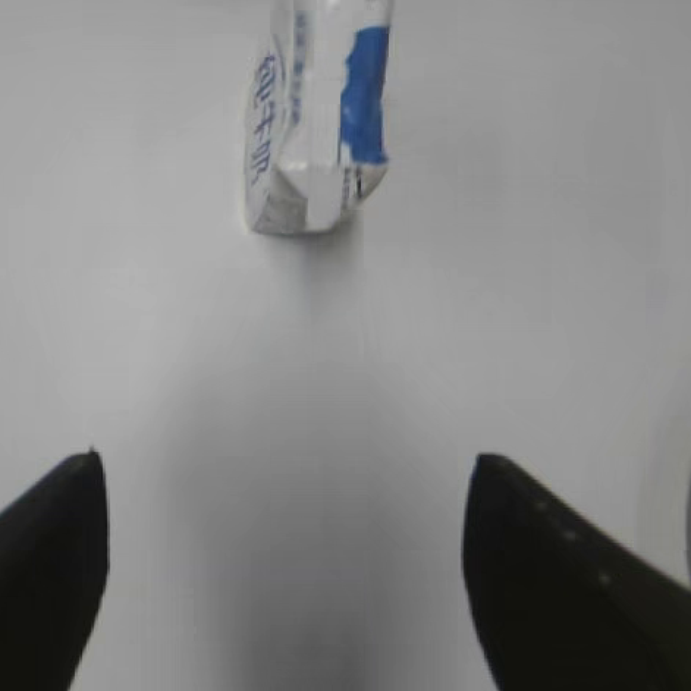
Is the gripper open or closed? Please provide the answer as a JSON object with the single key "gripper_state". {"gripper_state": "open"}
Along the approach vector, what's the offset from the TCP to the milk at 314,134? Roughly 11.2 centimetres.
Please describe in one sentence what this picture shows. The picture shows a white and blue carton with Chinese lettering on a plain, light grey surface, with two dark gripper fingers visible at the lower left and lower right.
